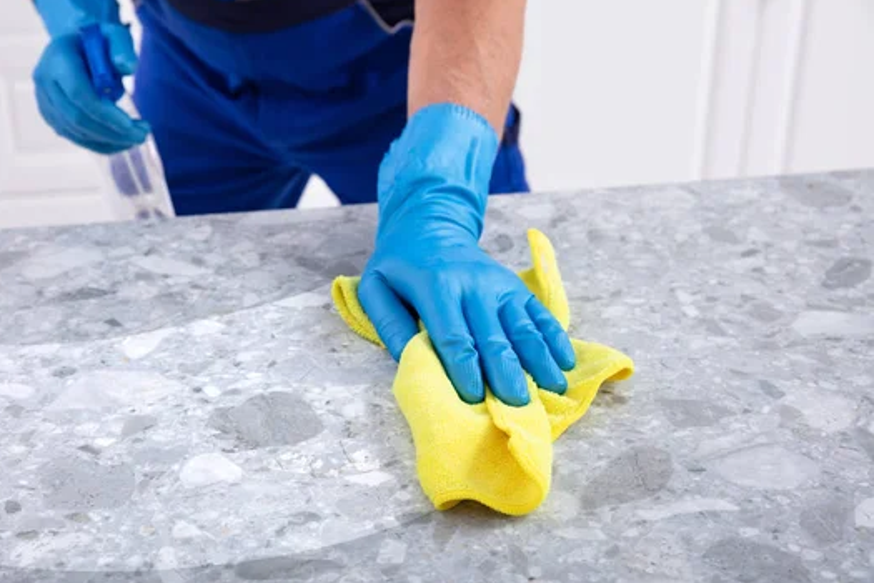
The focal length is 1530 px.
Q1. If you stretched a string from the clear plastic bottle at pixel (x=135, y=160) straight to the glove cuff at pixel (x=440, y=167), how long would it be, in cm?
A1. Roughly 46.3 centimetres.

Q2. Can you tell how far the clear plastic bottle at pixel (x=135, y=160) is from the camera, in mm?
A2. The camera is 1540 millimetres from the clear plastic bottle at pixel (x=135, y=160).

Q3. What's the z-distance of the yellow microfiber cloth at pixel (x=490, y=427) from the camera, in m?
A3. Estimated at 0.952 metres.

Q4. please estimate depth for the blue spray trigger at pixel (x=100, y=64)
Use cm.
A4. 140.1 centimetres, roughly.

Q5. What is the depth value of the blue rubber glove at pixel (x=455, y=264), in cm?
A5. About 108.6 centimetres.

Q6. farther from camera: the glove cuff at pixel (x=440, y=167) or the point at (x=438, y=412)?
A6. The glove cuff at pixel (x=440, y=167) is further.

